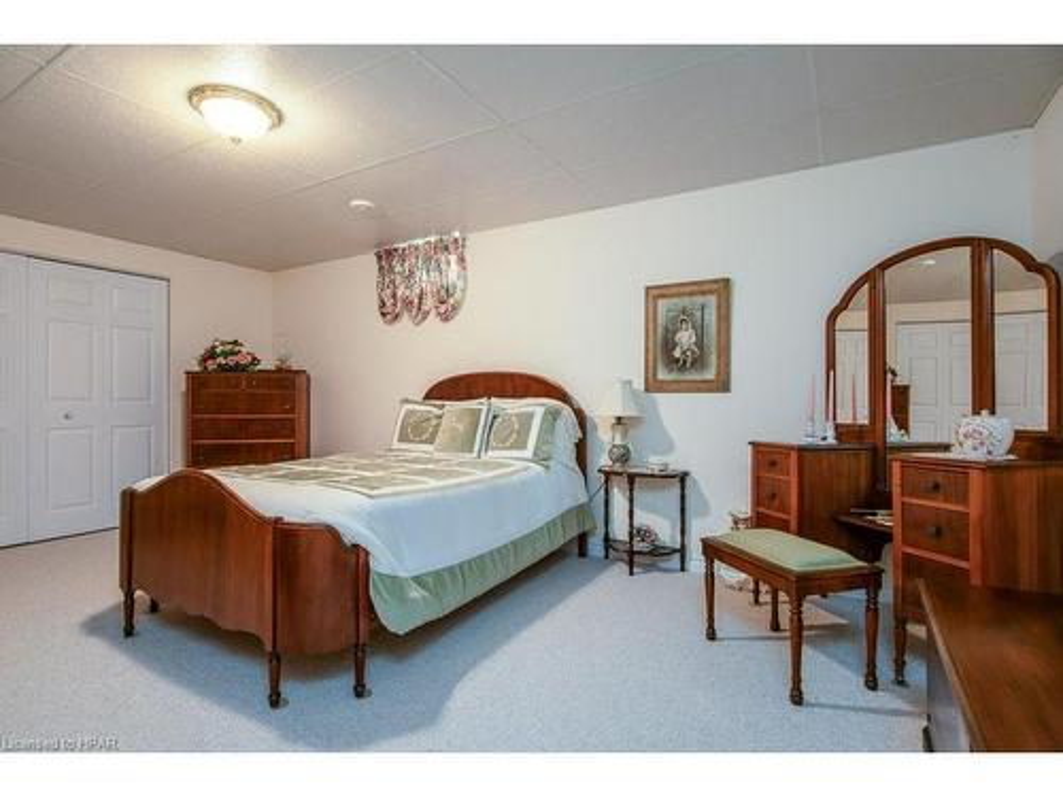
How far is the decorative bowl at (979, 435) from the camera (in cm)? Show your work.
Edge pixels: (953, 435), (1014, 435)
Actual size ~ 22.4 cm
Apparent size = 1014 - 953 = 61 px
Focal length ~ 540 px
Distance from the camera = focal length * actual size / apparent size = 540 * 22.4 / 61 = 198.3 cm
